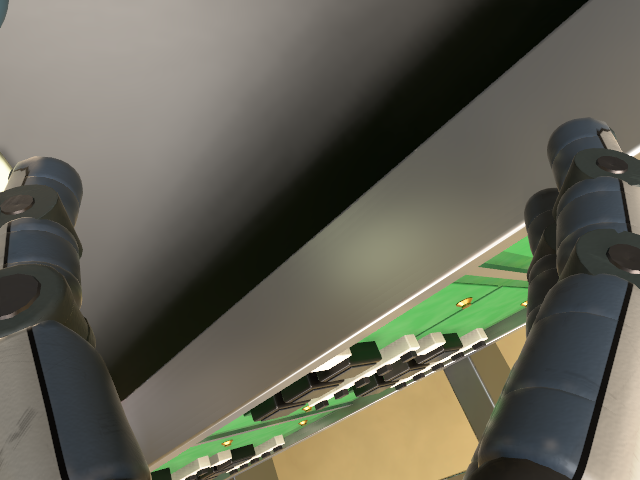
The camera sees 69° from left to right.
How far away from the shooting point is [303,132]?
39.8cm

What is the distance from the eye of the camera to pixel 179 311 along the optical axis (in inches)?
24.14

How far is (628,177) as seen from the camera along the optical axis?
8.8cm

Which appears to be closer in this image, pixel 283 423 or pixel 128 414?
pixel 128 414

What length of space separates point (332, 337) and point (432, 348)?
0.235m

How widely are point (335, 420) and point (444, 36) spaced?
0.690 m

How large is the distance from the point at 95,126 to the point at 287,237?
0.268 m

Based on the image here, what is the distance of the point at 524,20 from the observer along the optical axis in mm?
379

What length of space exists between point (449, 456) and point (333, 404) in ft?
4.085

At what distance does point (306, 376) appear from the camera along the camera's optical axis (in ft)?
1.512

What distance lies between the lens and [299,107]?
37.0 cm

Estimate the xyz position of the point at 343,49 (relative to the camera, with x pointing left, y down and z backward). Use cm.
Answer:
(-1.7, -13.7, -33.6)

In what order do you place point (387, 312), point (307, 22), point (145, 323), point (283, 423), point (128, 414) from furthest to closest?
point (283, 423) > point (145, 323) > point (128, 414) > point (387, 312) > point (307, 22)

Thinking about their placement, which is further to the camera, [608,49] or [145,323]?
[145,323]

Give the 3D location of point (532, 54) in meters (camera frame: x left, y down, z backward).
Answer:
(-0.127, -0.111, -0.279)

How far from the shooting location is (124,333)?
2.000ft

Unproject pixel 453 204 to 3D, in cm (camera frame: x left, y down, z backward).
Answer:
(-8.7, -2.3, -30.4)

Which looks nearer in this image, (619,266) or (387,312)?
(619,266)

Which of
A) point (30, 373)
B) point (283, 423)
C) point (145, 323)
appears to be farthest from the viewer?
point (283, 423)

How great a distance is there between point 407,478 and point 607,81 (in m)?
1.949

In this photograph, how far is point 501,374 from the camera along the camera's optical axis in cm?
85.0

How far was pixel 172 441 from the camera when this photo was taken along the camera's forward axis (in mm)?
494

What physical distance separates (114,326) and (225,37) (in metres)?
0.420
